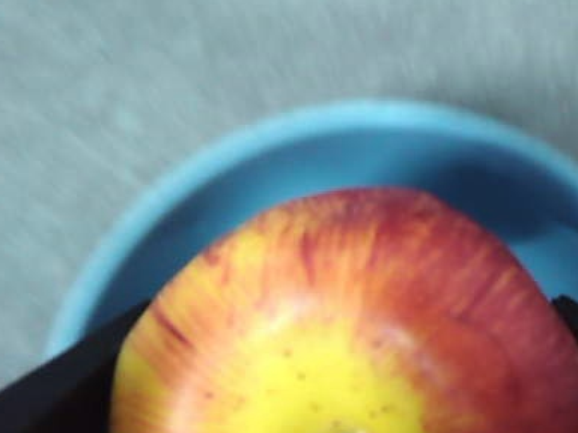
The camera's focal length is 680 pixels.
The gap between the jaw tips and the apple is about 4.5 centimeters.
